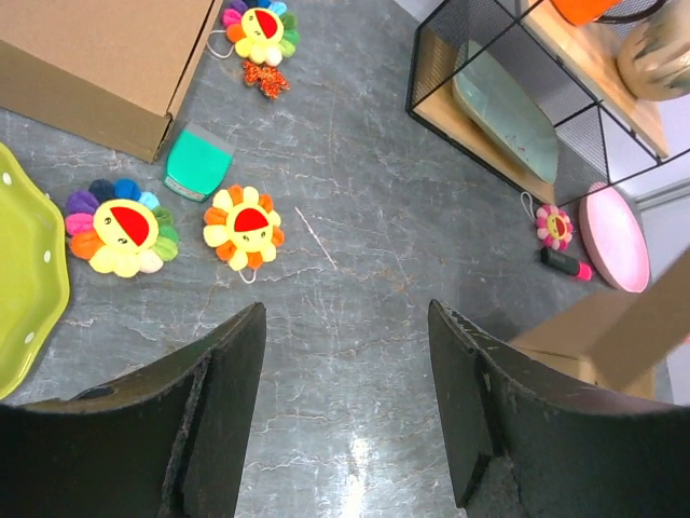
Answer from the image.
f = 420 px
**Question:** If the robot's leftward approach in the camera view was meant to end in line with the flower toy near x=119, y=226, which error did it make, stopped short or overshot?
a. stopped short
b. overshot
**Answer:** a.

**Question:** If the flower toy were shoved to the right across the picture, would it head toward the middle or the edge?
a. the middle
b. the edge
**Answer:** a.

**Question:** Would pulling the paper box near x=101, y=70 to the right bring it closer to the centre of the photo?
a. no
b. yes
**Answer:** b.

